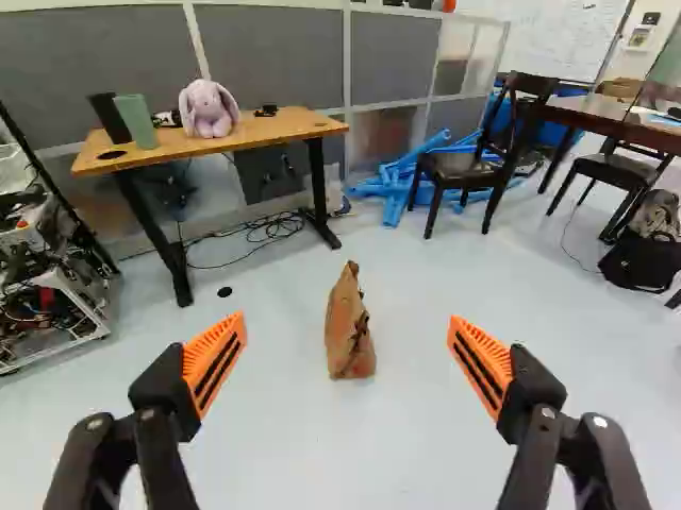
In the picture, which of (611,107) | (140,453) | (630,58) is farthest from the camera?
(630,58)

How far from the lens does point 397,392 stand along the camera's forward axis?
964mm

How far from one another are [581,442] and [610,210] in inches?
114.78

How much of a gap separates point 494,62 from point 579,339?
101.06 inches

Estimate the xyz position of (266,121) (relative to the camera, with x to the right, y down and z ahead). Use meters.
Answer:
(-0.415, -0.712, 1.248)

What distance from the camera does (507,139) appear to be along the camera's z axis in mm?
1505

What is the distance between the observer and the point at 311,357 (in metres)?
1.068

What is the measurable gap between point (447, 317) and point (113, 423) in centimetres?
128.2

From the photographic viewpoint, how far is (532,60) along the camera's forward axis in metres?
3.415

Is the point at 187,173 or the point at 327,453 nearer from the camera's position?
the point at 327,453

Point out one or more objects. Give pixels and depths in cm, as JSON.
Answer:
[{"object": "bag", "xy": [349, 336], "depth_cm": 88.1}, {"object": "pale-blue floor", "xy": [277, 424], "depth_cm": 87.7}]

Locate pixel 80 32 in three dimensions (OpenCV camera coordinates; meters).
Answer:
(-1.145, -0.992, 0.996)

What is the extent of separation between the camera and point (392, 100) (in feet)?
6.470

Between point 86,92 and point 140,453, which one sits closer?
point 140,453

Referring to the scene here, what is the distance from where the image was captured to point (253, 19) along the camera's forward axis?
4.186 ft

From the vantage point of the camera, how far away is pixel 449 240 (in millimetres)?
1716

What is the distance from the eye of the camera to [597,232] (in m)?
1.825

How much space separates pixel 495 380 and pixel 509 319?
4.356ft
